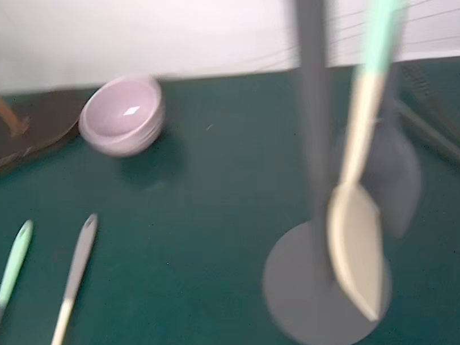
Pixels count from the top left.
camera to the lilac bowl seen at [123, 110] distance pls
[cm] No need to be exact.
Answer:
About 57 centimetres
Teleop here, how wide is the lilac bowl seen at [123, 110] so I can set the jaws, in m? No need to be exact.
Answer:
About 0.12 metres
